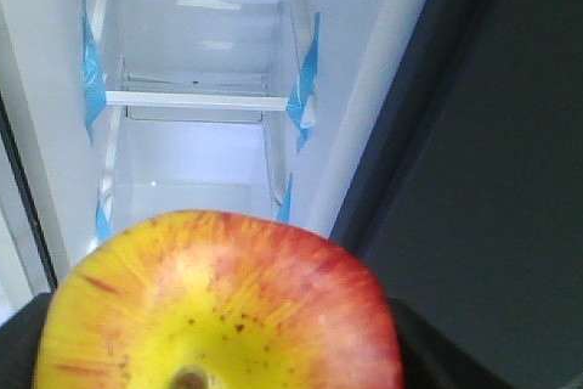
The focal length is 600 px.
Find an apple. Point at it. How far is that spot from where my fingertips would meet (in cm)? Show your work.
Where the fingertips would meet: at (223, 339), depth: about 12.0 cm
Apple: at (218, 360), depth: about 8.9 cm
Forward = object depth - fingertip depth = 8.9 - 12.0 = -3.1 cm
Right of the fingertips: about -0.1 cm
Down from the fingertips: about -0.5 cm
Distance = sqrt(forward^2 + right^2 + down^2) = sqrt((-3.1)^2 + (-0.1)^2 + (-0.5)^2) = 3.1 cm
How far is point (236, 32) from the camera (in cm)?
111.4
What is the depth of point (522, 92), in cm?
50.4
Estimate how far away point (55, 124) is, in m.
0.685
